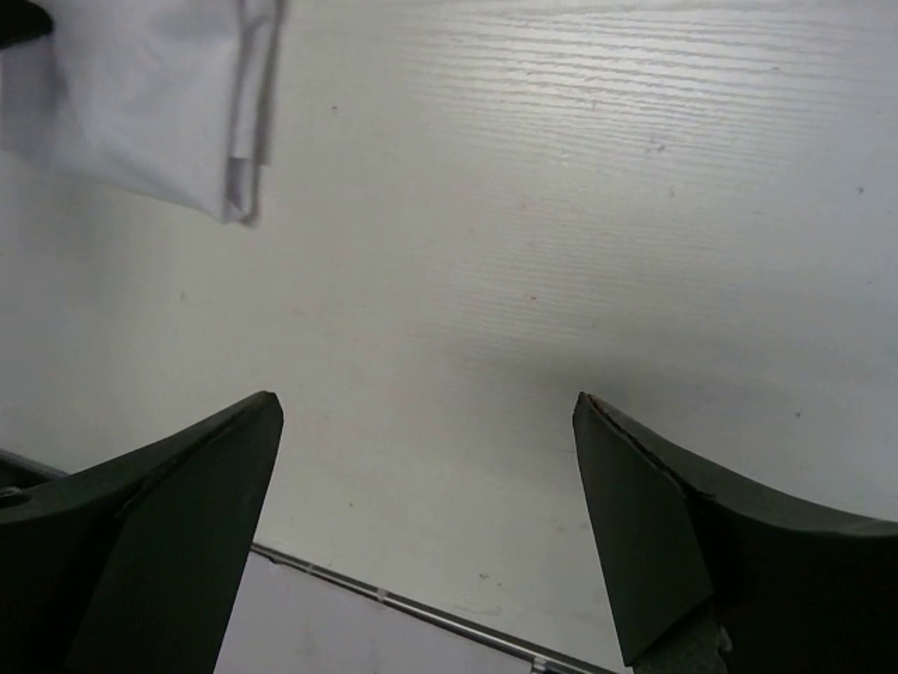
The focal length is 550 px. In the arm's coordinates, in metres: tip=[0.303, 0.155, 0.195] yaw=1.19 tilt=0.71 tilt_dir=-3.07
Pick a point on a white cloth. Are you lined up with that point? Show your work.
White cloth: pixel (138, 97)
Where the gripper would land if it went straight down: (551, 296)
Gap right in the picture ≈ -0.290 m
Gap up in the picture ≈ 0.120 m
Picture right, in the arm's axes = (cos(yaw), sin(yaw)) = (cos(1.19), sin(1.19)) = (0.372, 0.928)
Picture up, in the arm's axes = (-sin(yaw), cos(yaw)) = (-0.928, 0.372)
Move = gap right · picture right + gap up · picture up = -0.290 · (0.372, 0.928) + 0.120 · (-0.928, 0.372) = (-0.219, -0.224) m
Target = tip + move = (0.303, 0.155) + (-0.219, -0.224) = (0.084, -0.069) m
Length of the move = √((-0.219)² + (-0.224)²) = 0.313 m
Lined up (within 0.02 m)? 0.313 ≥ 0.02, so no
